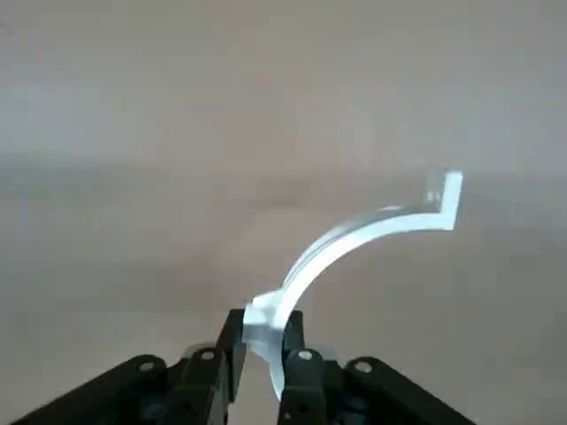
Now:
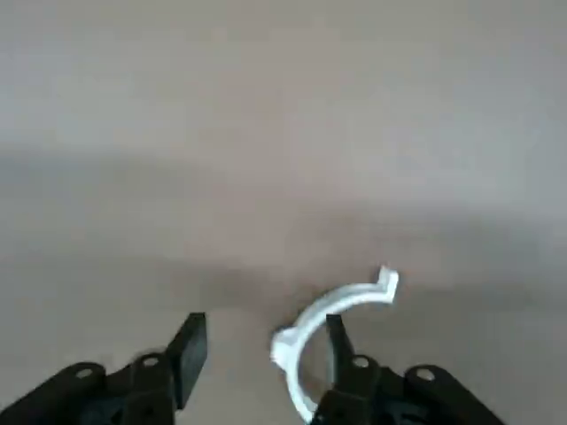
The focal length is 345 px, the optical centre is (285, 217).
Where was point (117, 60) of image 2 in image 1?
[148, 28]
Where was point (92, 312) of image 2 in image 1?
[154, 297]
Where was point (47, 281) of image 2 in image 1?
[105, 271]
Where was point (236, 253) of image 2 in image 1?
[294, 220]
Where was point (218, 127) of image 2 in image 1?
[262, 89]
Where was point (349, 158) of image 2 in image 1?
[401, 105]
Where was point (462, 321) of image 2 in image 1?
[529, 263]
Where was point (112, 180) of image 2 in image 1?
[159, 158]
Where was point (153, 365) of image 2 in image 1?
on the gripper
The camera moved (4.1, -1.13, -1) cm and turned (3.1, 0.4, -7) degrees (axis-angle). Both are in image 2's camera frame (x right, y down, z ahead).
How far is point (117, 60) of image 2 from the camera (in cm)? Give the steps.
Same point in image 1: (148, 28)
Lens distortion: small
Corrected for the turn = (148, 28) rotated by (-3.1, -0.4, 7) degrees = (172, 36)
Disparity in x = 172 - 117 = 55 px
Pixels from centre = 172 - 285 = -113 px
Depth = (focal length · move right - pixels from centre · move ahead) / disparity = (345 · 4.1 - (-113) · (-1)) / 55 = (1414.5 - 113) / 55 = 1301.5 / 55 = 23.7 cm
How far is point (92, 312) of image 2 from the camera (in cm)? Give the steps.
Same point in image 1: (154, 297)
Lens distortion: small
Corrected for the turn = (154, 297) rotated by (-3.1, -0.4, 7) degrees = (139, 300)
Disparity in x = 139 - 92 = 47 px
Pixels from centre = 139 - 285 = -146 px
Depth = (focal length · move right - pixels from centre · move ahead) / disparity = (345 · 4.1 - (-146) · (-1)) / 47 = (1414.5 - 146) / 47 = 1268.5 / 47 = 27.0 cm
